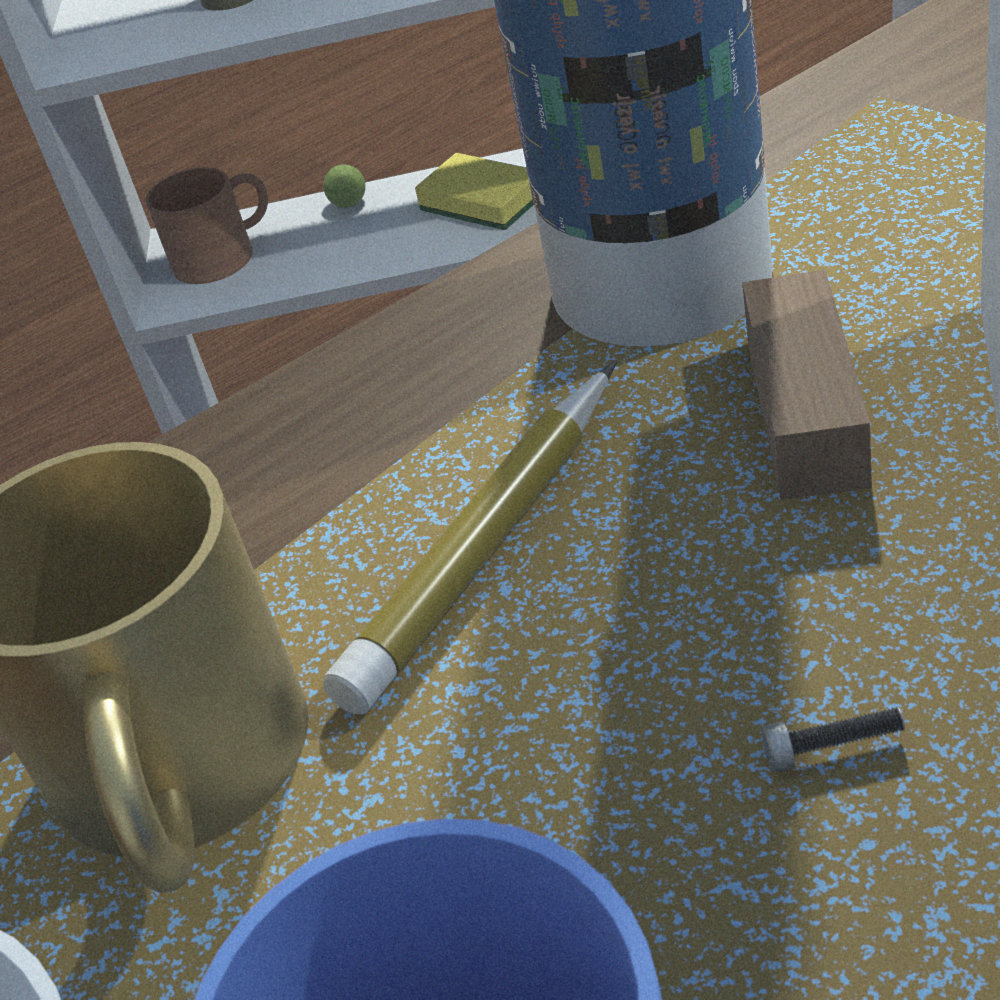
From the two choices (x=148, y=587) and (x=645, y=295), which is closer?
(x=148, y=587)

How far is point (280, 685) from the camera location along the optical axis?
0.384 meters

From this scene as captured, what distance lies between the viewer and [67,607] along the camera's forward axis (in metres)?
0.405

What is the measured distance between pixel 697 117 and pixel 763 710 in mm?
179

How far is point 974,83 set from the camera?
586 mm

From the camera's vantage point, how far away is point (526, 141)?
0.476 m

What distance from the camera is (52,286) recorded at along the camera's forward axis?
2.180 m

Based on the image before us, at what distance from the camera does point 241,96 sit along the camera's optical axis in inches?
99.62

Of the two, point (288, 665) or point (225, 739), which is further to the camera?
point (288, 665)

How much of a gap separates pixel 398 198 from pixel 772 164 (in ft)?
3.574

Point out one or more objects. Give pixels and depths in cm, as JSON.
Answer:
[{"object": "marker", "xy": [460, 552], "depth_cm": 42.2}, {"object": "bolt", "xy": [825, 736], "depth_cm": 36.0}]

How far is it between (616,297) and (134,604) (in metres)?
0.181

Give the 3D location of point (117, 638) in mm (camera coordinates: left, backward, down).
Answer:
(83, -333, 30)

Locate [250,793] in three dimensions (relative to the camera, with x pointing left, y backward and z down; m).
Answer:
(0.062, -0.380, 0.073)

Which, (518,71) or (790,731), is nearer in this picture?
(790,731)

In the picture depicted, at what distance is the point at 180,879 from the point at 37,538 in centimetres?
10.3

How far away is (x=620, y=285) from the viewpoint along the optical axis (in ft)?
1.592

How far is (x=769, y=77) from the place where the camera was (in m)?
2.248
